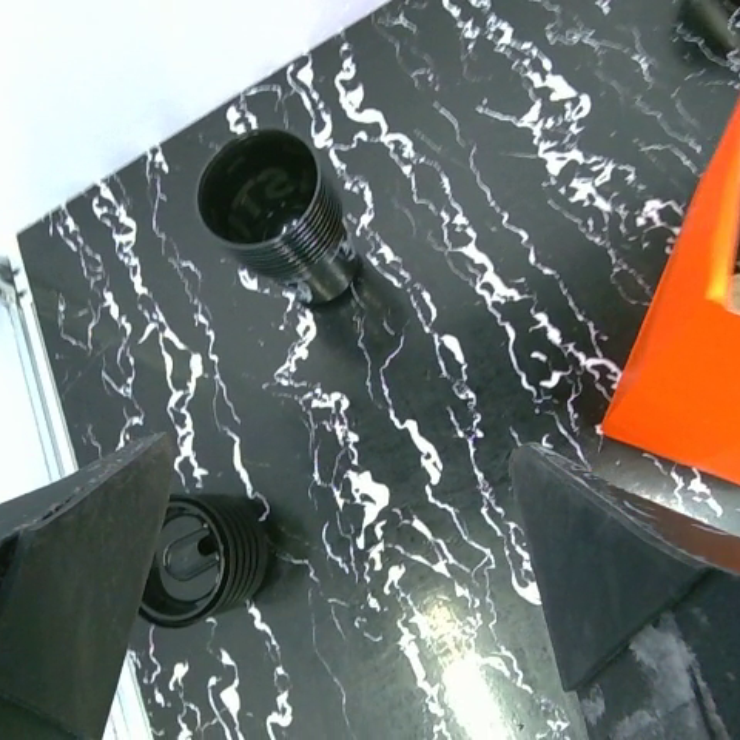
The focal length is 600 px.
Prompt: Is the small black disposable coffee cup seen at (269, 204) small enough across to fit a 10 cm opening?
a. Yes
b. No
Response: a

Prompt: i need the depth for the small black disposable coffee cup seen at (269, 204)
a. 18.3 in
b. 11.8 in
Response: a

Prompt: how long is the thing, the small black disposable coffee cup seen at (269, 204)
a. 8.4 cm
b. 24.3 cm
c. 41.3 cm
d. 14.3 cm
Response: d

